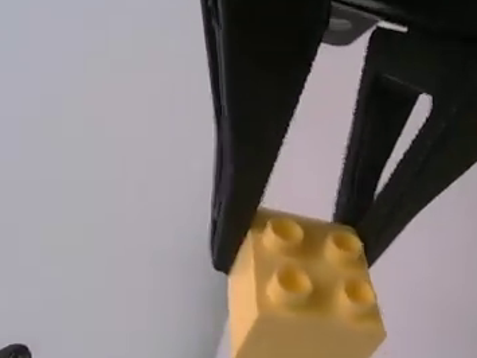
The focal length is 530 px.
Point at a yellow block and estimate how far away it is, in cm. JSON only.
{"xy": [308, 299], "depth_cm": 11.4}
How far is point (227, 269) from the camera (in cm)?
13.4
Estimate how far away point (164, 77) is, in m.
0.460
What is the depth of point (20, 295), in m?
0.398
